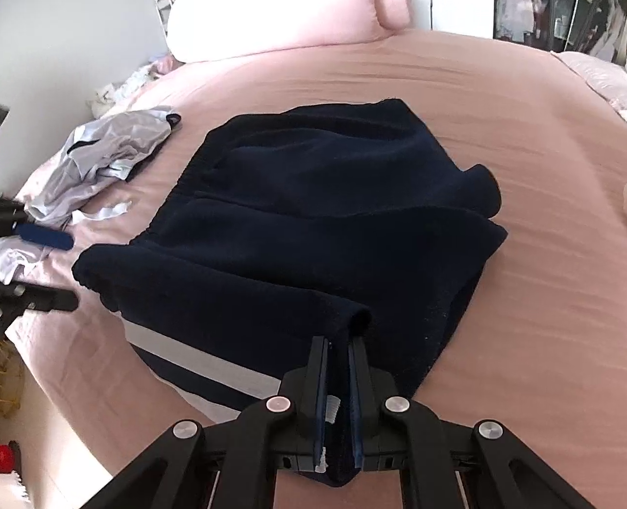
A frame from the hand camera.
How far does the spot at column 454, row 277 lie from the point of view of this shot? Around 15.0 cm
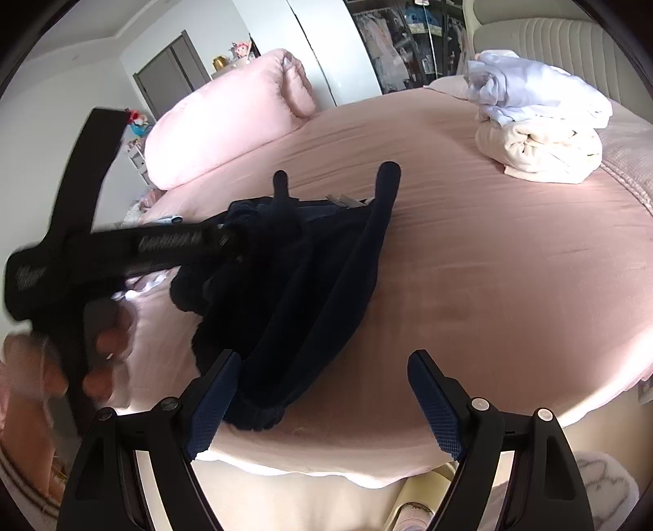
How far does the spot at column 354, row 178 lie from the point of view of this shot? Around 35.7 cm
